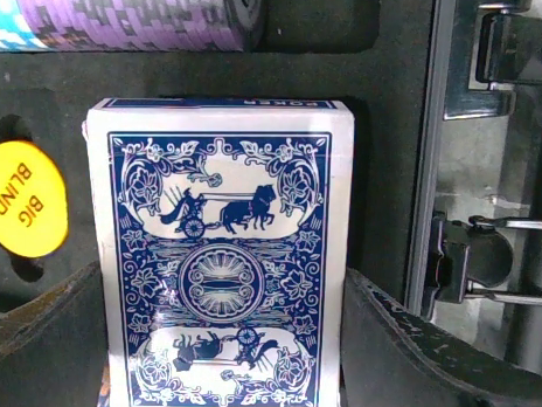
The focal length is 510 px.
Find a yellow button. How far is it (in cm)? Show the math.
Pixel: (19, 178)
Endpoints: (15, 140), (27, 257)
Size in pixels = √((27 − 15)² + (257 − 140)²) = 118 px
Physical size ≈ 4.9 cm
Distance from the camera = focal length × physical size / size in pixels = 510 × 4.9 / 118 = 21.2 cm
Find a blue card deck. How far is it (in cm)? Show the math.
Pixel: (221, 174)
Endpoints: (100, 261), (343, 263)
Size in pixels = √((343 − 100)² + (263 − 261)²) = 243 px
Physical size ≈ 6.3 cm
Distance from the camera = focal length × physical size / size in pixels = 510 × 6.3 / 243 = 13.2 cm
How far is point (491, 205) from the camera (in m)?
0.183
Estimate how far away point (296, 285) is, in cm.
13.2
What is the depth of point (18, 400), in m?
0.081
